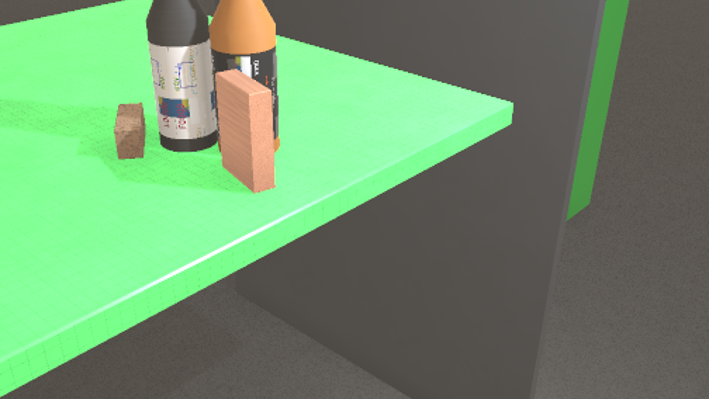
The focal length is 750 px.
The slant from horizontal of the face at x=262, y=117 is 90°.
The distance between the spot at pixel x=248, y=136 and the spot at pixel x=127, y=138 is 152 millimetres.
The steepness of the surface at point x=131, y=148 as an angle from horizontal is 90°.
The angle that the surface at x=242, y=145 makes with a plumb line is 0°.
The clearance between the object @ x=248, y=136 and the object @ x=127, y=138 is 85 millimetres.
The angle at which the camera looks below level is 28°.
